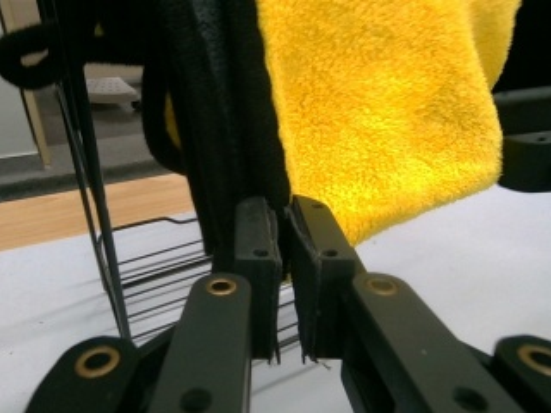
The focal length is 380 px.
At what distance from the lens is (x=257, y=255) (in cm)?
8.0

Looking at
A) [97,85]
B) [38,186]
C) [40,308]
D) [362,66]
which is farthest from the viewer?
[97,85]

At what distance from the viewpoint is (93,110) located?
168.2cm

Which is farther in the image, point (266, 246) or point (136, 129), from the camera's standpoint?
point (136, 129)

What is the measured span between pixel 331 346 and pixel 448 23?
0.142 meters

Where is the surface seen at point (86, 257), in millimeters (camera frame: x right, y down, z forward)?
(-180, 49, 341)

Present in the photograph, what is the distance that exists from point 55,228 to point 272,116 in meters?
0.369

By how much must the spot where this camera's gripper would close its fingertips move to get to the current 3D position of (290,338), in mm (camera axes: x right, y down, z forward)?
(13, 104, 205)

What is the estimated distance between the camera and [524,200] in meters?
0.564

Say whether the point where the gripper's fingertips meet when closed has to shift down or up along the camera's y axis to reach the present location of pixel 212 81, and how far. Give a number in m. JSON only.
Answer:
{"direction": "up", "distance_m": 0.039}

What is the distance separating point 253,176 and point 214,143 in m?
0.015

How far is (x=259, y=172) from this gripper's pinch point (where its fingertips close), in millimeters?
20

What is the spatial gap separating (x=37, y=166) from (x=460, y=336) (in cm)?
142.9

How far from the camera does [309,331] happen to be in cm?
8.3

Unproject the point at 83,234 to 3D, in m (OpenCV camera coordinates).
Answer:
(-0.194, 0.029, 0.361)

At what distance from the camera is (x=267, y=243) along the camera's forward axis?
3.24 inches

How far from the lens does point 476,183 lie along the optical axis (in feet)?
0.514

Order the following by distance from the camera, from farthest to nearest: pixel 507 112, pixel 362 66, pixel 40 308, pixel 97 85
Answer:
pixel 97 85 > pixel 40 308 > pixel 507 112 > pixel 362 66

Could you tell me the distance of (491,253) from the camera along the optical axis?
459 millimetres

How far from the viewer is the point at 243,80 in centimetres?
9.5

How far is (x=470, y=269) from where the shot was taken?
0.431 m

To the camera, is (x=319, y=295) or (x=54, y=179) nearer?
(x=319, y=295)

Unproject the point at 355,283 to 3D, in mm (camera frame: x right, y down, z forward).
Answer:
(15, 14, 72)

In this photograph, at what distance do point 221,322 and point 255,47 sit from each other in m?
0.068

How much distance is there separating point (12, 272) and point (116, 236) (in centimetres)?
9.6

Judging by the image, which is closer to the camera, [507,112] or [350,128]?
[350,128]

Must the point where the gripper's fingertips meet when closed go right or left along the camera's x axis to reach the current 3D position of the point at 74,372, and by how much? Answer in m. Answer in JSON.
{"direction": "left", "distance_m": 0.028}
